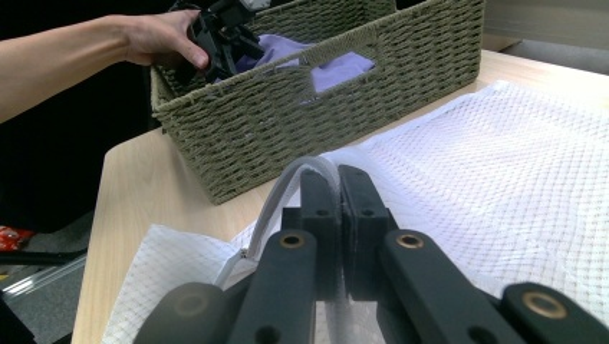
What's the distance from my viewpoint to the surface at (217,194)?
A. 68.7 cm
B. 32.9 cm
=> B
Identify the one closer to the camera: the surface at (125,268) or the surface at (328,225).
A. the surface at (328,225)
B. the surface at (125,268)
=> A
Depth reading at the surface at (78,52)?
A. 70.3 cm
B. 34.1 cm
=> B
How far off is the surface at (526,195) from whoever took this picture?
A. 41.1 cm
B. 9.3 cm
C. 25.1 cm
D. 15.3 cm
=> C
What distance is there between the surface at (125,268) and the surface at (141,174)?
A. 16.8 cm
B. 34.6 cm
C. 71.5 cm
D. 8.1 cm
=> A
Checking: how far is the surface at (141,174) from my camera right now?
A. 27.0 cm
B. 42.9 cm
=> B
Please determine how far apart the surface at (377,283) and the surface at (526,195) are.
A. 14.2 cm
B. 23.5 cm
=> B
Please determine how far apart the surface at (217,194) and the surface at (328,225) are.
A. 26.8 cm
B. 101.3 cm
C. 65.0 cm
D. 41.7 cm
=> A
